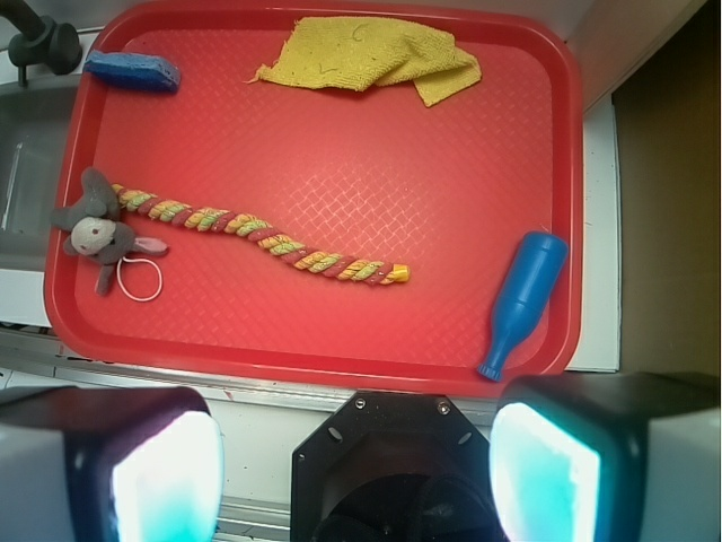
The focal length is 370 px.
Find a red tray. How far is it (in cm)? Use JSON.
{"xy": [339, 351], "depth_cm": 28.4}
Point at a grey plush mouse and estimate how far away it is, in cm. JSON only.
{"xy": [99, 233], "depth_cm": 26.5}
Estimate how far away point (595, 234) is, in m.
0.284
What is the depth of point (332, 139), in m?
0.300
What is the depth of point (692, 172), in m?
0.211
